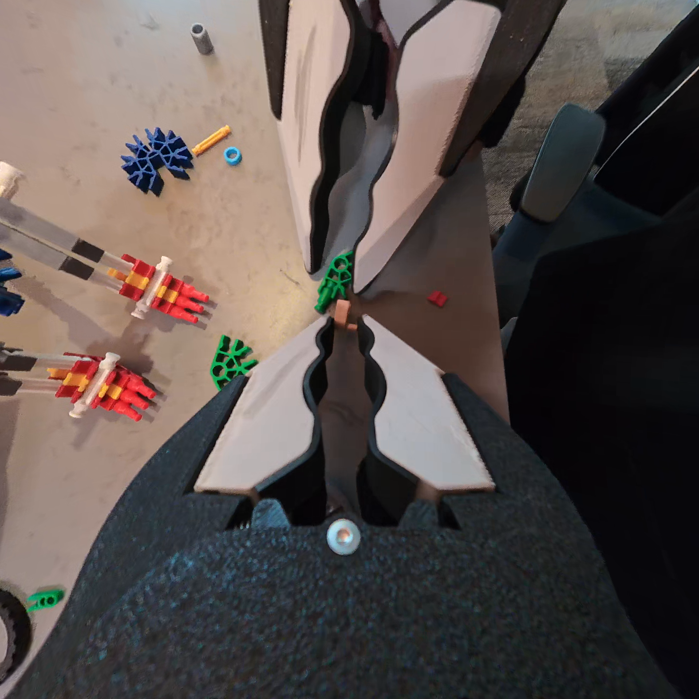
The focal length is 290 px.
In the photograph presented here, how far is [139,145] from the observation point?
167 mm

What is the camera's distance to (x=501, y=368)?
0.157 meters

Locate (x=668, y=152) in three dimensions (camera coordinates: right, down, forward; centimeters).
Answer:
(55.2, -34.1, 50.8)

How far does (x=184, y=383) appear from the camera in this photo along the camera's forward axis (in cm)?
15.8

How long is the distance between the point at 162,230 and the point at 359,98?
12.6 centimetres

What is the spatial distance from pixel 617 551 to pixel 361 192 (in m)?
0.221

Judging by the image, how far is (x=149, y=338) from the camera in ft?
0.529

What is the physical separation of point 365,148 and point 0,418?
250mm

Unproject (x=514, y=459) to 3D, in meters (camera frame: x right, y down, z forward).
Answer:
(0.039, 0.026, 0.069)

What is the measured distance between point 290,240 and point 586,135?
0.660 metres

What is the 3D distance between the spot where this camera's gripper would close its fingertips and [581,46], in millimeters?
1975

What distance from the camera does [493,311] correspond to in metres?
0.161

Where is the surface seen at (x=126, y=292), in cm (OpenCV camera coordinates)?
(-10.7, -2.8, 14.1)

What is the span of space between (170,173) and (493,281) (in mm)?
197

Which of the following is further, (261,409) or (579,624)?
(261,409)

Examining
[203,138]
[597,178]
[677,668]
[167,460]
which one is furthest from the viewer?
[597,178]

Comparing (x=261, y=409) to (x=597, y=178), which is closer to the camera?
(x=261, y=409)

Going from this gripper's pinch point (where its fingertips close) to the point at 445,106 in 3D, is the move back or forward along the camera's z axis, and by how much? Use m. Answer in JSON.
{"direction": "back", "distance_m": 0.056}

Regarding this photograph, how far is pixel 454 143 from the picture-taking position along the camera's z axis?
9.9 cm

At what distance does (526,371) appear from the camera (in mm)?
190

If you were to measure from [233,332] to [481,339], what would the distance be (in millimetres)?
136

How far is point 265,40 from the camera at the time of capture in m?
0.108

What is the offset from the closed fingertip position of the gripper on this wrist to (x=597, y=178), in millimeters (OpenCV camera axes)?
(514, -337, 455)

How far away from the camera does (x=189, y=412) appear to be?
0.513ft

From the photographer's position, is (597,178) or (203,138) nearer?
(203,138)

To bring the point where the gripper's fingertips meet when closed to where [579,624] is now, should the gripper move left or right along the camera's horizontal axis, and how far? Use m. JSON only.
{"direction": "right", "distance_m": 0.033}

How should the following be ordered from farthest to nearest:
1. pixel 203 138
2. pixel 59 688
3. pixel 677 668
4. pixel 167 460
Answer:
pixel 203 138 → pixel 677 668 → pixel 167 460 → pixel 59 688
